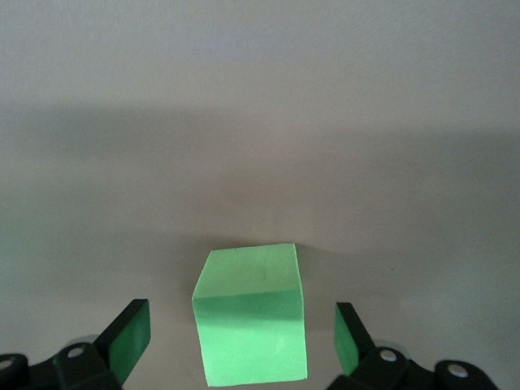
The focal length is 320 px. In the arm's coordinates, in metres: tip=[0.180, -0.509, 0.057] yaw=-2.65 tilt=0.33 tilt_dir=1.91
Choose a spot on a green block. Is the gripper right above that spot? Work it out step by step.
Green block: pixel (248, 296)
Spot straight below the gripper: (242, 317)
Offset right in the picture ≈ 0.003 m
Offset up in the picture ≈ 0.012 m
Picture right, in the arm's axes = (cos(yaw), sin(yaw)) = (cos(-2.65), sin(-2.65)) = (-0.882, -0.472)
Picture up, in the arm's axes = (-sin(yaw), cos(yaw)) = (0.472, -0.882)
Move = offset right · picture right + offset up · picture up = 0.003 · (-0.882, -0.472) + 0.012 · (0.472, -0.882) = (0.003, -0.012) m
Goal = tip + move = (0.180, -0.509) + (0.003, -0.012) = (0.183, -0.521) m
Length of the move = √(0.003² + (-0.012)²) = 0.012 m
Lined up (within 0.02 m)? 0.012 < 0.02, so yes
